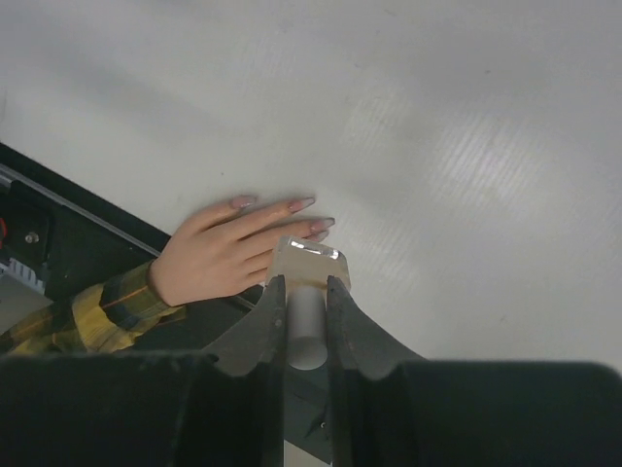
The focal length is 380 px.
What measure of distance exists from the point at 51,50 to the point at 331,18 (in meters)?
0.281

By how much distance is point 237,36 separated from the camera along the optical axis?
319 millimetres

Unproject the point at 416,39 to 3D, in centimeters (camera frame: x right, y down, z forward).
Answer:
(7.9, -15.1, 28.6)

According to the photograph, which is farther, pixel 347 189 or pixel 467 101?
pixel 347 189

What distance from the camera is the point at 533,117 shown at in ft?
0.927

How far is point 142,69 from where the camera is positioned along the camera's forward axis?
350 millimetres

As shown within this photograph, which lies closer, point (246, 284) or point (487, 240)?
point (487, 240)

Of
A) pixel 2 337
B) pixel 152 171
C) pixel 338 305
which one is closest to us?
pixel 338 305

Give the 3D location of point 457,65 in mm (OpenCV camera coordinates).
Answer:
(110, -131, 285)

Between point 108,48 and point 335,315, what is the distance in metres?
0.377

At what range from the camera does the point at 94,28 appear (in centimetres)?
35.0

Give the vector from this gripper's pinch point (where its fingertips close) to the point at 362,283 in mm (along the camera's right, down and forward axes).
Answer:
(49, 25, 212)

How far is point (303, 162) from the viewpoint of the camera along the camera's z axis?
339mm

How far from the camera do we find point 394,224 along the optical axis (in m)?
0.335

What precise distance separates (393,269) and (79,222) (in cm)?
34.9

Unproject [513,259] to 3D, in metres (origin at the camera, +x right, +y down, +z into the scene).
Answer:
(0.170, 0.018, 0.318)

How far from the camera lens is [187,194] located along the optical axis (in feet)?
1.243

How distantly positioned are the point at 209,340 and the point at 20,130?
0.307m

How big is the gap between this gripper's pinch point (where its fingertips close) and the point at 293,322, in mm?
30

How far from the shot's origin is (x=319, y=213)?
35.0 centimetres

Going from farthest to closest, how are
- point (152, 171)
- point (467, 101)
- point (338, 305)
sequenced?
point (152, 171)
point (467, 101)
point (338, 305)

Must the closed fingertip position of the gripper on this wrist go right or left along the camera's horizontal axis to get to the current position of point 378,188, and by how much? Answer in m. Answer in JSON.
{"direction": "right", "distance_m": 0.059}

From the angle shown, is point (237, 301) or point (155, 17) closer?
point (155, 17)

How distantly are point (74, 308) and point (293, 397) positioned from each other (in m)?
0.252

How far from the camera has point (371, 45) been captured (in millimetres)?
295

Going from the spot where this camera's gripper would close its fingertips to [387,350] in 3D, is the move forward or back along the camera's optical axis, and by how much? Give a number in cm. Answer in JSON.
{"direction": "back", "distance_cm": 7.2}

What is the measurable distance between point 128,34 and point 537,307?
43.9cm
